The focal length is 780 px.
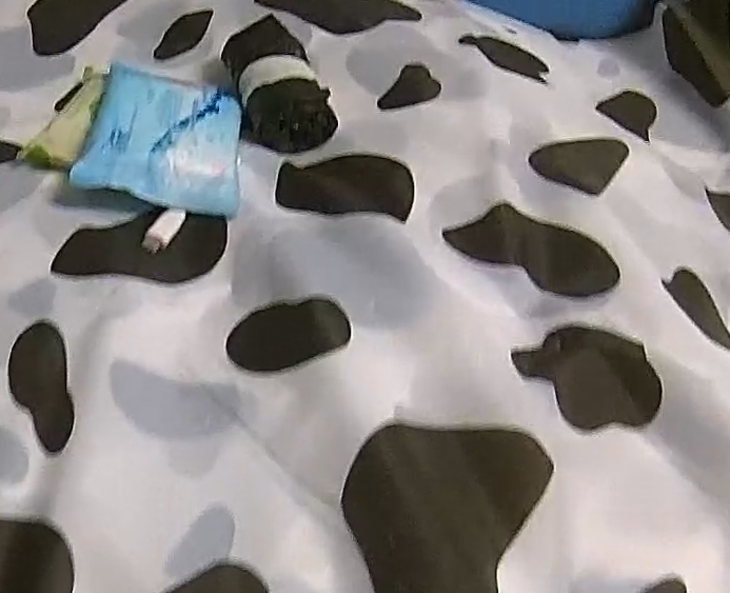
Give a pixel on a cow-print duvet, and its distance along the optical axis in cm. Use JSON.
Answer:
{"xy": [323, 344], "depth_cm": 29.5}

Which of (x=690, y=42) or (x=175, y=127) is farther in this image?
(x=690, y=42)

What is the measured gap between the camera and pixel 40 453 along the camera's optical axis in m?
0.257

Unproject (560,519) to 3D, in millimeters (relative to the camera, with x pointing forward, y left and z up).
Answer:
(261, -70, -73)

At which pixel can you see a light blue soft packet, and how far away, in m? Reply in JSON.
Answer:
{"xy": [165, 141], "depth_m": 0.372}

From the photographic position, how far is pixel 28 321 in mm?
305

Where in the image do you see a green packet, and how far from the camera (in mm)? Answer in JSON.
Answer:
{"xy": [68, 127], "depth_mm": 392}

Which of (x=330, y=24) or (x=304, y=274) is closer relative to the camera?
(x=304, y=274)

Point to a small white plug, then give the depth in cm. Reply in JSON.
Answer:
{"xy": [161, 231], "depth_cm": 35.5}

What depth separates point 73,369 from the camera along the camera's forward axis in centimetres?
28.7

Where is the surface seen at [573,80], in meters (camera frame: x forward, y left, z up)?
(0.518, -0.145, 0.152)

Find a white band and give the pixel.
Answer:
[275, 71]

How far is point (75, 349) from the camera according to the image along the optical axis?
296 millimetres

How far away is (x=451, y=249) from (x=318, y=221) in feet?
0.201

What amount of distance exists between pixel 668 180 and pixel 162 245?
0.284 m

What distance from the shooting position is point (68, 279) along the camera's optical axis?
1.071 feet

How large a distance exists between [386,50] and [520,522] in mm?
313

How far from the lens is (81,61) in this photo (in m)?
0.483

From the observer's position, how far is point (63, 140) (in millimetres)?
386

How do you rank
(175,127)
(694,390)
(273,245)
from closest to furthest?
1. (694,390)
2. (273,245)
3. (175,127)

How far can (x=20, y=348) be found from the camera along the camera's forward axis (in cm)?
29.4

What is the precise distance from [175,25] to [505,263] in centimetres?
28.9
